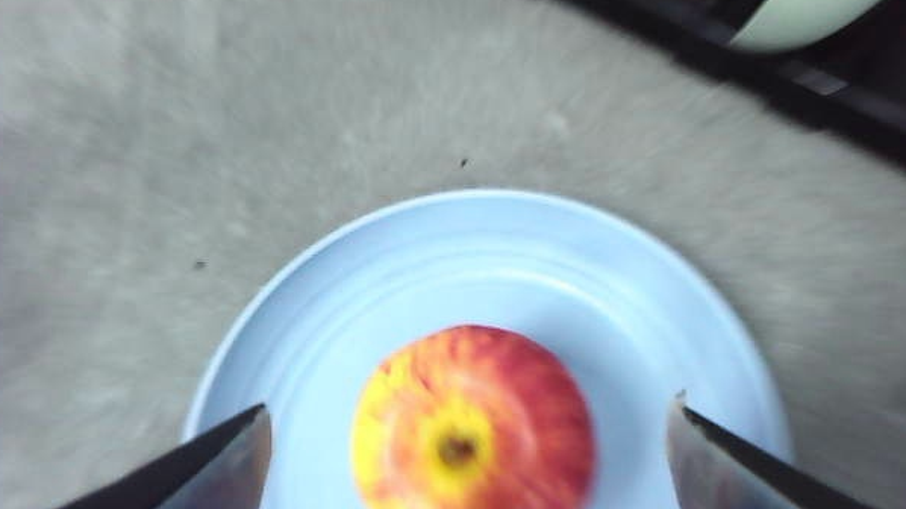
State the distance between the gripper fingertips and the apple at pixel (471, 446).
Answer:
4.3 cm.
